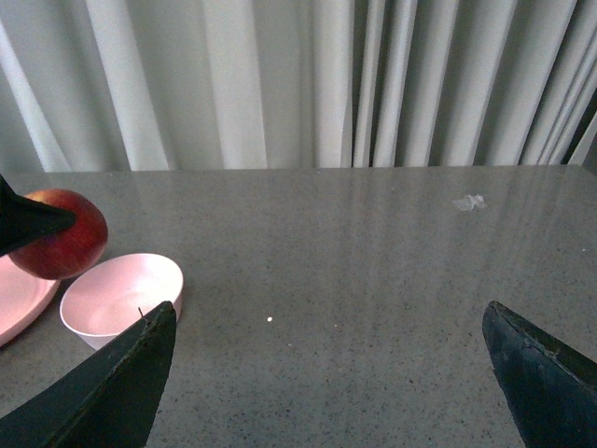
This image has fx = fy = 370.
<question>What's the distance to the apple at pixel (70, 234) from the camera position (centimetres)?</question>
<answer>~25.4 centimeters</answer>
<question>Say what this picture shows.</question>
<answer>It shows a dark speckled tabletop with pink bowls and a round red object at the left, a pale curtain behind, and dark gripper fingers at the edges.</answer>
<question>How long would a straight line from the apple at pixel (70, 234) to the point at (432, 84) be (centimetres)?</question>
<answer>~59.6 centimeters</answer>
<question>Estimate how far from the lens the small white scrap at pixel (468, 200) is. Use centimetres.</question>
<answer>~64.2 centimeters</answer>
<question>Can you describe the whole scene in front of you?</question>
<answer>A dark grey speckled surface stretches out in front of a pale pleated curtain. On the left, a dark gripper finger touches a round red object, with two pink bowl-like containers below it. A small crumpled clear scrap lies towards the back right, and two dark gripper fingers reach in from the lower corners.</answer>
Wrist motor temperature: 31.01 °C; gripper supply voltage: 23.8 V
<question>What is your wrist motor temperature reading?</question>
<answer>31.01 °C</answer>
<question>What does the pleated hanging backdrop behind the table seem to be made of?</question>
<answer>It seems to be made of fabric.</answer>
